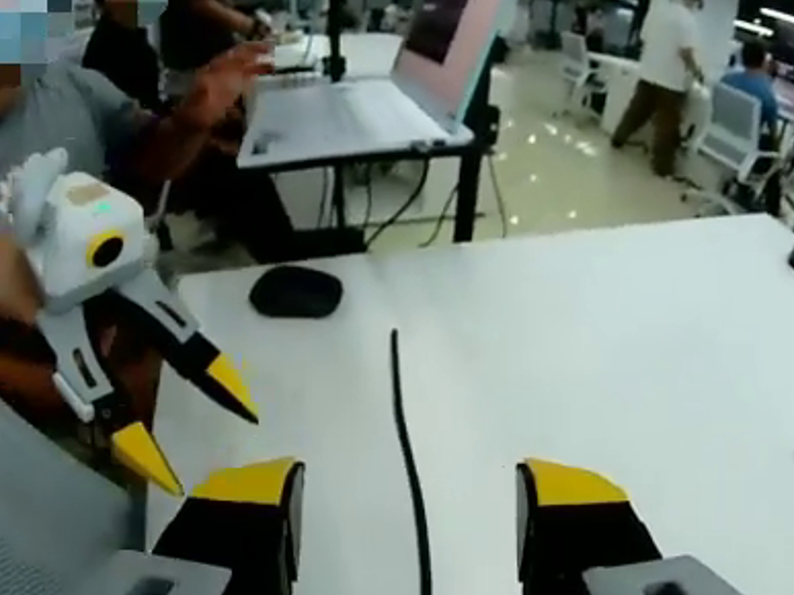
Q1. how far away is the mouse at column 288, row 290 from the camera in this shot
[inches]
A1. Somewhere near 17.7 in.

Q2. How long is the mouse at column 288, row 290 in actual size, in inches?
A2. It measures roughly 3.9 in.

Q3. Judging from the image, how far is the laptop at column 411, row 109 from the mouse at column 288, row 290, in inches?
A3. Somewhere around 11.9 in.

